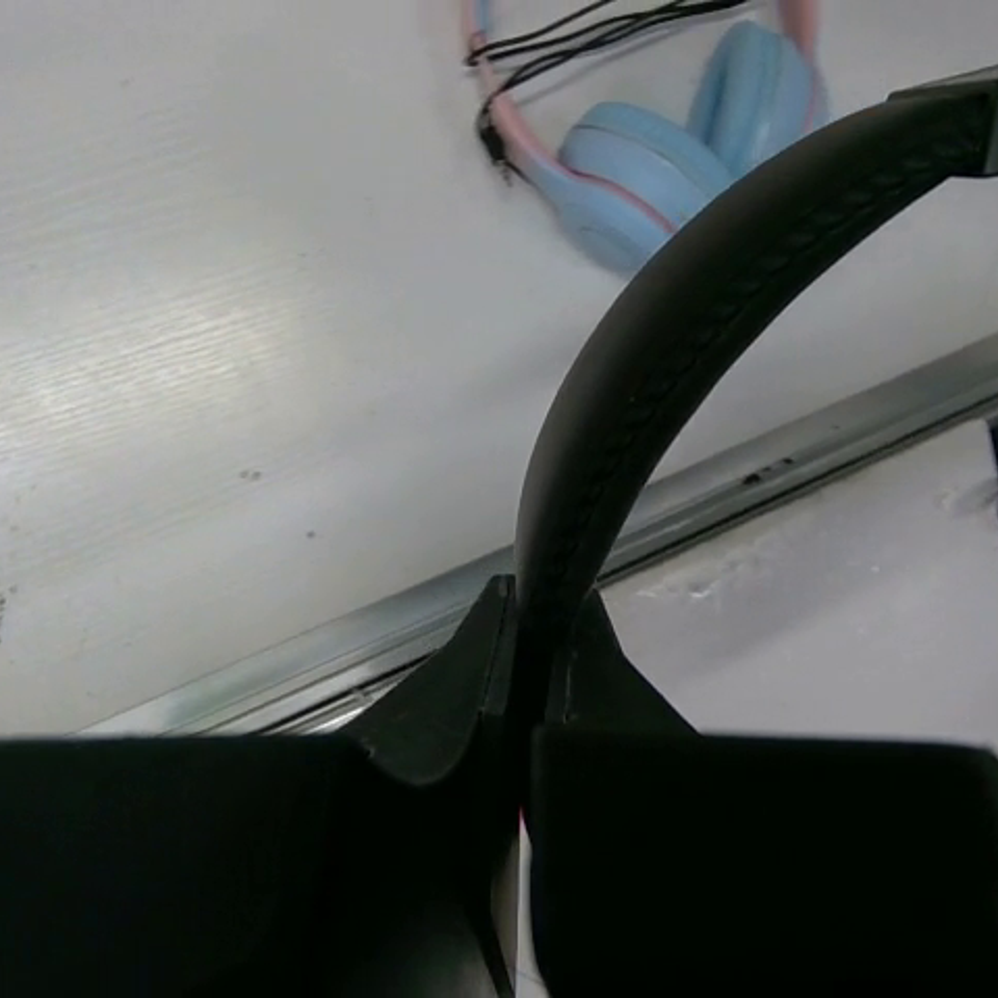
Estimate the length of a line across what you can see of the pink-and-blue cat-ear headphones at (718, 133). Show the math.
Physical size ≈ 14.5 cm
Endpoints: (521, 172), (825, 113)
Size in pixels = √((825 - 521)² + (172 - 113)²) = 310 px
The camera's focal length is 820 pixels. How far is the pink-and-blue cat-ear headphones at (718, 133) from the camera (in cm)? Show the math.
Depth = focal length × physical size / size in pixels = 820 × 14.5 / 310 = 38.4 cm
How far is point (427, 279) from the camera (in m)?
0.405
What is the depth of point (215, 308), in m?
0.377
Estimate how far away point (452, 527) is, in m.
0.426
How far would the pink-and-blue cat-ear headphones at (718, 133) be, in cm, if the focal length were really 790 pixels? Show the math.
Depth = focal length × physical size / size in pixels = 790 × 14.5 / 310 = 37.0 cm
